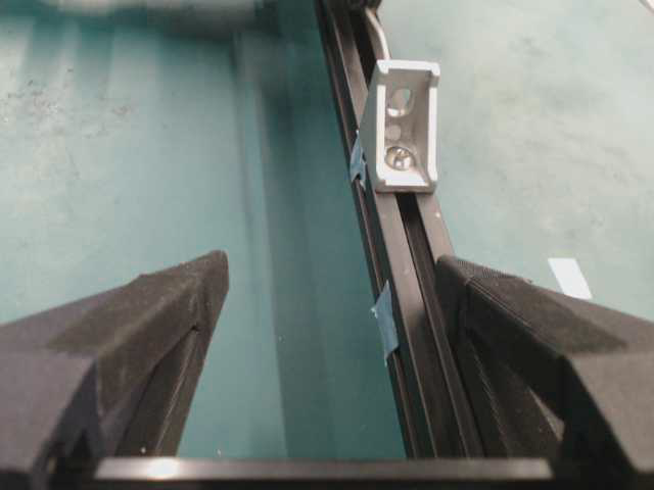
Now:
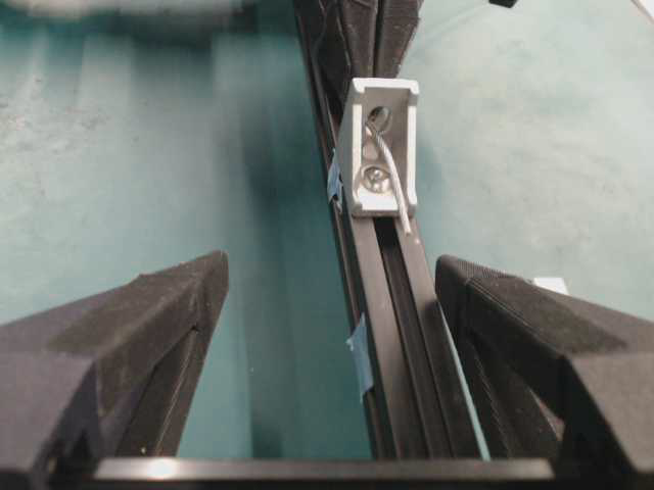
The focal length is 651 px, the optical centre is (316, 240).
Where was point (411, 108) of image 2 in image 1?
[432, 90]
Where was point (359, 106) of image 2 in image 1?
[383, 87]
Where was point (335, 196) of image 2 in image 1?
[358, 175]
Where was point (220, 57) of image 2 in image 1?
[244, 50]
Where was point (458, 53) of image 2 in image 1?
[472, 48]
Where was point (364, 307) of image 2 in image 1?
[388, 274]
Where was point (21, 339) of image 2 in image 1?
on the gripper
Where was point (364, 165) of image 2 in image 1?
[386, 145]
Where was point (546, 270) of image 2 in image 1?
[559, 251]
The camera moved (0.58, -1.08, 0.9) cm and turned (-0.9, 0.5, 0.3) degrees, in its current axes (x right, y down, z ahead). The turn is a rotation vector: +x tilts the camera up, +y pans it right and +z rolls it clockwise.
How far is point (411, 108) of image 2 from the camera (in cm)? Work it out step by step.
Match in image 1: (432, 90)
Lens distortion: small
Without the rotation = (432, 90) rotated by (0.9, -0.5, -0.3) degrees = (426, 79)
Disparity in y = 79 - 108 = -29 px
Pixels from centre = 79 - 240 = -161 px
Depth = (focal length * move down - pixels from centre * move ahead) / disparity = (651 * (-1.08) - (-161) * 0.9) / (-29) = (-703.08 - (-144.9)) / (-29) = -558.18 / (-29) = 19.2 cm
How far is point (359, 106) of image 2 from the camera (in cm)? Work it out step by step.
Match in image 1: (383, 87)
Lens distortion: small
Without the rotation = (383, 87) rotated by (0.9, -0.5, -0.3) degrees = (377, 76)
Disparity in y = 76 - 106 = -30 px
Pixels from centre = 76 - 240 = -164 px
Depth = (focal length * move down - pixels from centre * move ahead) / disparity = (651 * (-1.08) - (-164) * 0.9) / (-30) = (-703.08 - (-147.6)) / (-30) = -555.48 / (-30) = 18.5 cm
